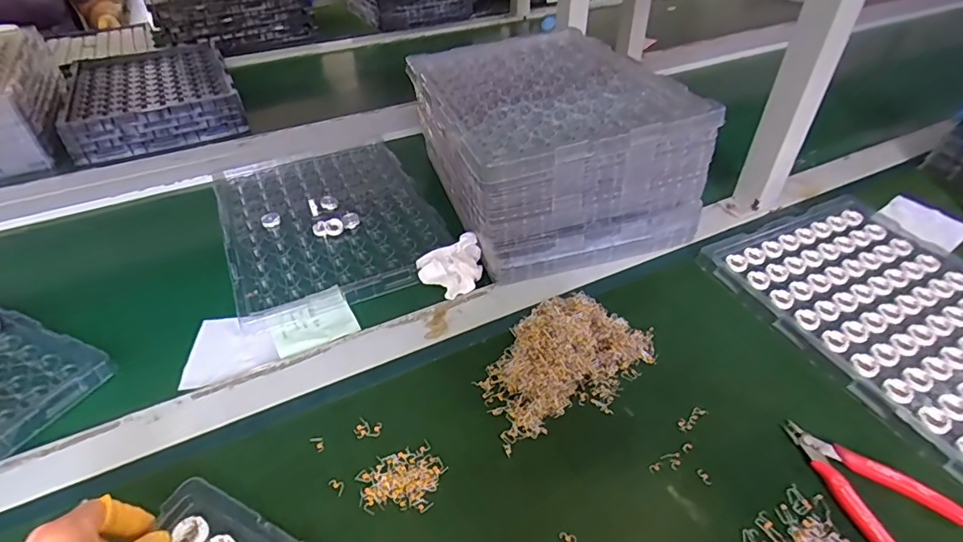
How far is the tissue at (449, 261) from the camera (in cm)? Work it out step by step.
Opposite edges: (420, 281), (480, 248)
Real span ≈ 7.7 cm
Apparent span = √((480 − 420)² + (281 − 248)²) = 68 px
Focal length ≈ 510 px
Depth = focal length × real span ÷ apparent span = 510 × 7.7 ÷ 68 = 57.8 cm
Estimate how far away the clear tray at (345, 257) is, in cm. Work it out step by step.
Opposite edges: (227, 268), (444, 219)
Real span ≈ 29.7 cm
Apparent span = √((444 − 227)² + (268 − 219)²) = 222 px
Depth = focal length × real span ÷ apparent span = 510 × 29.7 ÷ 222 = 68.2 cm
